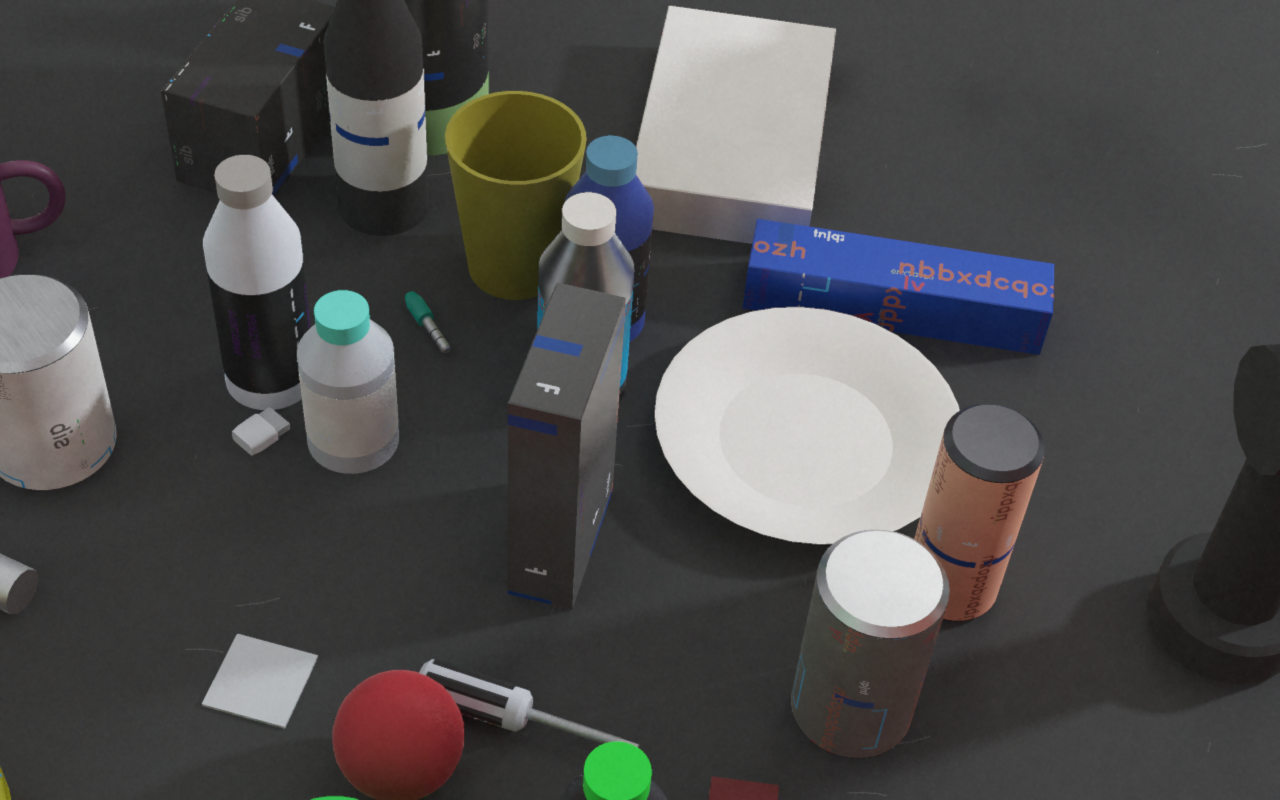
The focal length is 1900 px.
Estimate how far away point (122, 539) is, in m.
1.080
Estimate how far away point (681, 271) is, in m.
1.246
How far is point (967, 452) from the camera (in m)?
0.981
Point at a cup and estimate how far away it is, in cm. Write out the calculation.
Location: (512, 209)
Edges: (486, 291), (524, 91)
Apparent span = sqrt((524 - 486)^2 + (291 - 91)^2) = 204 px
Actual span: about 12.9 cm
Depth = focal length * actual span / apparent span = 1900 * 12.9 / 204 = 120.1 cm
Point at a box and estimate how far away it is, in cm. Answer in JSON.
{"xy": [563, 443], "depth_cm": 95.8}
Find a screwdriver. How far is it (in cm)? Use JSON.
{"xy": [501, 702], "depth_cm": 99.6}
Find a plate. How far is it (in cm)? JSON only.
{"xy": [804, 423], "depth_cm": 116.0}
